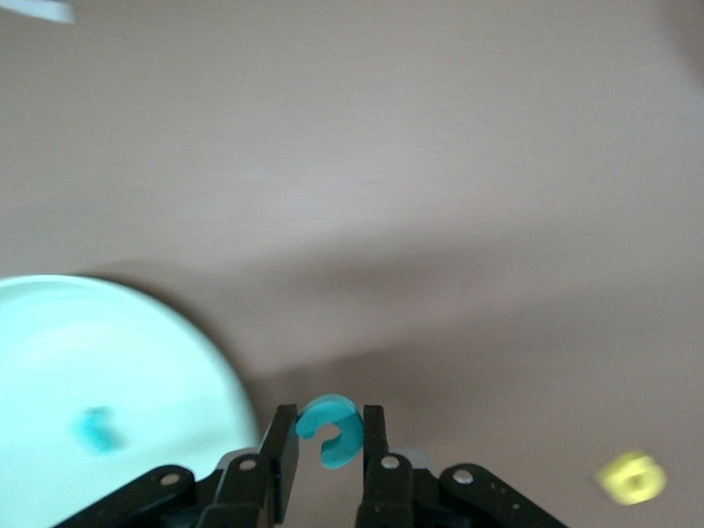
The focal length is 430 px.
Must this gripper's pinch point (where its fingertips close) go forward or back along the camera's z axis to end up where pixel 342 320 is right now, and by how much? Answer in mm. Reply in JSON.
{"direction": "forward", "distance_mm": 75}

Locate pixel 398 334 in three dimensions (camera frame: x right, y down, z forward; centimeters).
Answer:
(2.4, 3.7, 24.1)

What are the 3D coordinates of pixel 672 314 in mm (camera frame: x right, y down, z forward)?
(183, 26, 243)

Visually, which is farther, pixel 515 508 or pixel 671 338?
pixel 671 338

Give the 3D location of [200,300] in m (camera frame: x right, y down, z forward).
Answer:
(-0.086, 0.018, 0.236)

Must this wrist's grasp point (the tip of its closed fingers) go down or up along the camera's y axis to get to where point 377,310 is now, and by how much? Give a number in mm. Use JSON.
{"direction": "up", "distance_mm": 39}

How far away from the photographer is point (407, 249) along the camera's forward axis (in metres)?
0.236

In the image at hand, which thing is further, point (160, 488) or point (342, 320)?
point (342, 320)

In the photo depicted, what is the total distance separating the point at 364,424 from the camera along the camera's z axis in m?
0.144

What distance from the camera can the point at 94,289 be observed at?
21.4 centimetres

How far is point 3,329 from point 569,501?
33.4 cm

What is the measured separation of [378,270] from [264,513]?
0.151 m

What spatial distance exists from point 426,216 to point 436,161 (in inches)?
1.19

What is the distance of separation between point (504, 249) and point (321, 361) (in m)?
0.120

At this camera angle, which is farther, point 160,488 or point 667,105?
point 667,105

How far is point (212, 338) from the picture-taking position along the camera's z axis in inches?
9.38

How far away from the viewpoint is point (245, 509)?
9.1 cm

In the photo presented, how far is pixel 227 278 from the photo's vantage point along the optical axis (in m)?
0.235

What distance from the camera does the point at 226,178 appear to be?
23.0cm

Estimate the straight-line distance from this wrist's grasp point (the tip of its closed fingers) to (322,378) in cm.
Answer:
7.9

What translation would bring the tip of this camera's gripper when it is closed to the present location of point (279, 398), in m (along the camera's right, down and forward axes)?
(-0.033, 0.012, 0.078)

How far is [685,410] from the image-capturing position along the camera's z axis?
9.81 inches

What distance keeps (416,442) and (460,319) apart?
77 mm

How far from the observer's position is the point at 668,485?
25.4cm

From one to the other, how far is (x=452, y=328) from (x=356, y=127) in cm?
12.3
